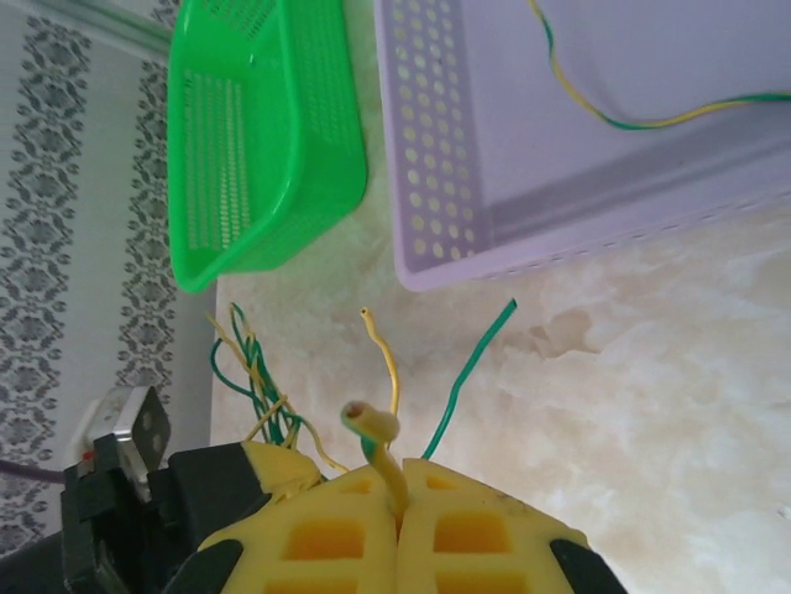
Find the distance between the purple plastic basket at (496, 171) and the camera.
About 33.0 cm

